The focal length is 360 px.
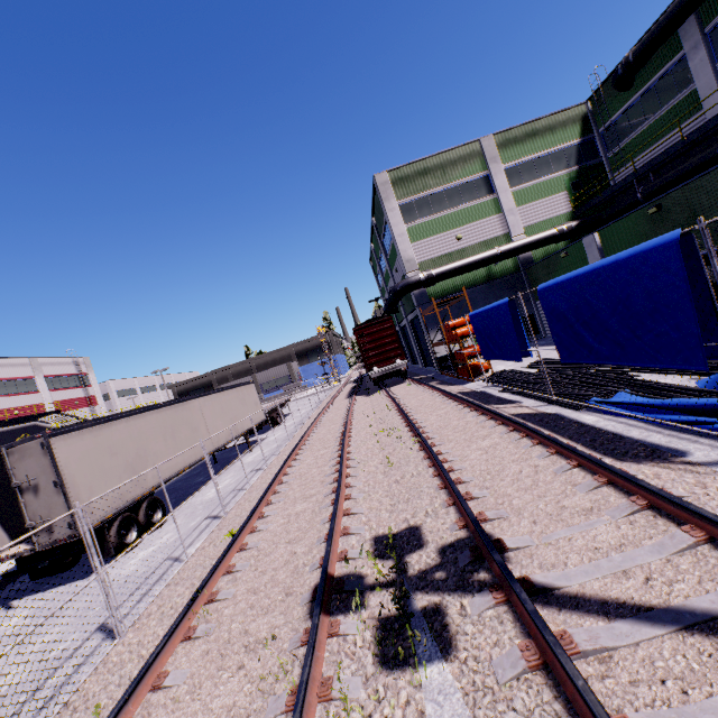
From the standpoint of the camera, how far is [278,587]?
17.1 ft

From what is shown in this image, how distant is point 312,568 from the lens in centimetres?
537

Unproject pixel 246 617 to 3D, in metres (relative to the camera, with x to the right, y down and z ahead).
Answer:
(-1.50, 3.43, 4.77)

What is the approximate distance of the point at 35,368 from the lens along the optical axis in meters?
42.1

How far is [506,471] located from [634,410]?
3.53 m

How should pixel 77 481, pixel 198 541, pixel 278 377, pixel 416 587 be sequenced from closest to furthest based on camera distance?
pixel 416 587
pixel 198 541
pixel 77 481
pixel 278 377

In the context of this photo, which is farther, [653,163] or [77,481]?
[653,163]

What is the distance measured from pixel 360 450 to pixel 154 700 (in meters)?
7.80

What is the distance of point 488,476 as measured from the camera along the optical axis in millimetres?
6508

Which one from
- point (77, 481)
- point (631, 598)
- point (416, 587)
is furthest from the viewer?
point (77, 481)

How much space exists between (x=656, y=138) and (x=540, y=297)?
73.4 ft

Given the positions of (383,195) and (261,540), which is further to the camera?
(383,195)

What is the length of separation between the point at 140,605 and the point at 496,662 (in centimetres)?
626

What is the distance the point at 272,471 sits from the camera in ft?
40.6

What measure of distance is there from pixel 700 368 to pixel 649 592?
11.1ft

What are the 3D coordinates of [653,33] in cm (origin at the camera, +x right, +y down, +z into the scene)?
(1512, -1674, 1844)

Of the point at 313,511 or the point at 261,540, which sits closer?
the point at 261,540

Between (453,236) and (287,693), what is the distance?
26933mm

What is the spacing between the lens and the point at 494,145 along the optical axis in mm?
25828

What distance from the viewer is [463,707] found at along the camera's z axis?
114 inches

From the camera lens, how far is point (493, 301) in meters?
26.2

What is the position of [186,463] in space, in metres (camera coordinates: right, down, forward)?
(-6.87, 4.18, 14.32)

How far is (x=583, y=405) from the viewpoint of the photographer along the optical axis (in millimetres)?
8734
